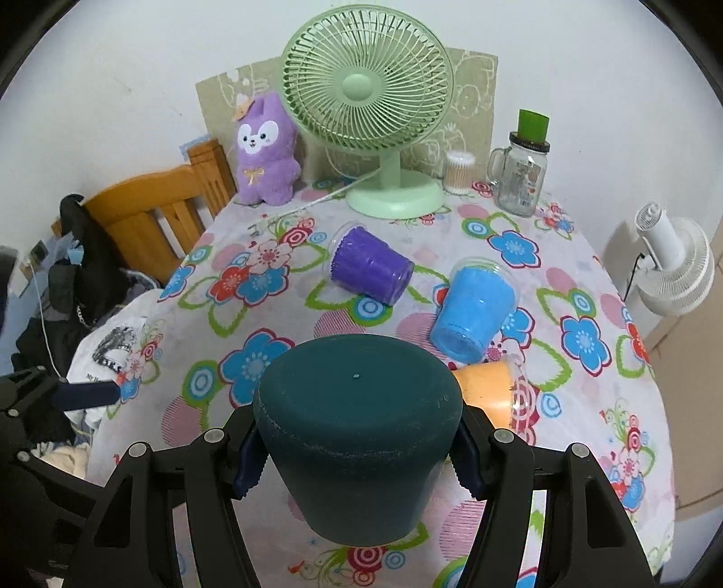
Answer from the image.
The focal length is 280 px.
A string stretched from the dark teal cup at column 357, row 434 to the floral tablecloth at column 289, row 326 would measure 10.0 inches.
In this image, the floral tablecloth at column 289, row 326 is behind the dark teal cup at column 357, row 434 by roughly 9.5 inches.
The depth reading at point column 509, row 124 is 16.1 inches.
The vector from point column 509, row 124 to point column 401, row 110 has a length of 12.7 inches.
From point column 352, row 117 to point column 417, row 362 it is 12.4 inches.
